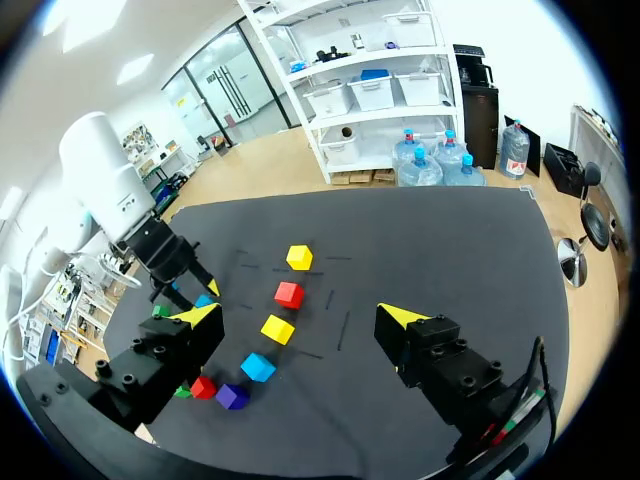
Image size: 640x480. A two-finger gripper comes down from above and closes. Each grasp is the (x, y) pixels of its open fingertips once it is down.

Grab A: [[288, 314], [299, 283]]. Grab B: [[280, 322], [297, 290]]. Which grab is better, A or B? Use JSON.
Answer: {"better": "A", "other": "blocked"}

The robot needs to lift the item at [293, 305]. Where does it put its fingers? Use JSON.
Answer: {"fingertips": [[277, 313], [308, 283]]}

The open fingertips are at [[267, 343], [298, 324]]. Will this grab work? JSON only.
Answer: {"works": true}

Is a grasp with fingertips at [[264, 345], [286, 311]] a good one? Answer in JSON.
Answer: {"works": true}

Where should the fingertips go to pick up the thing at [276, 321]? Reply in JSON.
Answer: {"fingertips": [[261, 341], [303, 326]]}

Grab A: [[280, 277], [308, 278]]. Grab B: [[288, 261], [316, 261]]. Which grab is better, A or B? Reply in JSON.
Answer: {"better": "B", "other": "misses"}

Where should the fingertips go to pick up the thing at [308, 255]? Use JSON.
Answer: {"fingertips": [[286, 278], [319, 246]]}

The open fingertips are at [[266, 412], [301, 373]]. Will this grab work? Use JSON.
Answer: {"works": false, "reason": "misses"}

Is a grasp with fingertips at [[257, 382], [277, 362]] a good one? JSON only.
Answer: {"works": true}

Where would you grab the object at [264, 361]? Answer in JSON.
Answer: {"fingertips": [[252, 387], [272, 350]]}

